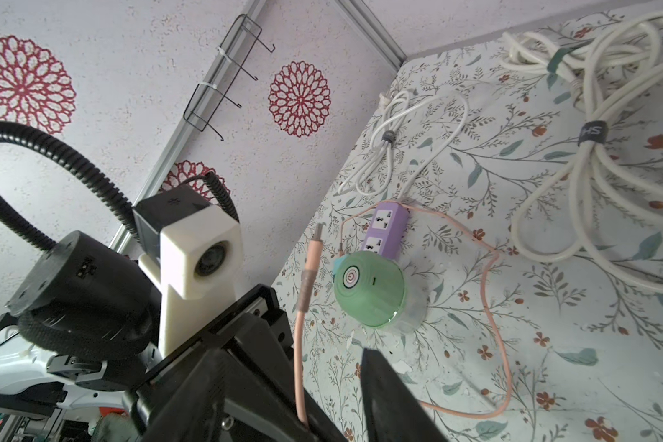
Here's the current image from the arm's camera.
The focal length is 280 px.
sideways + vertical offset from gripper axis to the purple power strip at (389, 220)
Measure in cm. Right: 15.9 cm, down: 14.0 cm
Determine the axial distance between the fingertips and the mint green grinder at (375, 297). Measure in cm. Approx. 19.5 cm
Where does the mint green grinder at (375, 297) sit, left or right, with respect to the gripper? Right
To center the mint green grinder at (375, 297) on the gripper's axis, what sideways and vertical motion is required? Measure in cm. Right: 9.8 cm, down: 15.3 cm
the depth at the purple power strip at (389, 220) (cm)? Approx. 47.2 cm
